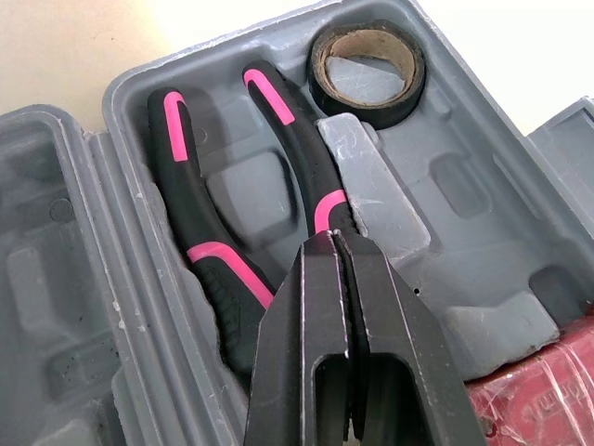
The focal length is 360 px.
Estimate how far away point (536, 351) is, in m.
0.092
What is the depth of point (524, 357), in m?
0.092
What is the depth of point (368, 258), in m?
0.074
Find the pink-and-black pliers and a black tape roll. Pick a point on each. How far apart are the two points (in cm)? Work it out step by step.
Pink-and-black pliers: pixel (238, 290), depth ≈ 10.0 cm
Black tape roll: pixel (378, 39), depth ≈ 13.6 cm
Difference in the image plane ≈ 10.0 cm
Depth difference = 13.6 - 10.0 = 3.6 cm
Straight-line distance = √(difference in the image plane² + depth difference²) = √(10.0² + 3.6²) = 10.6 cm
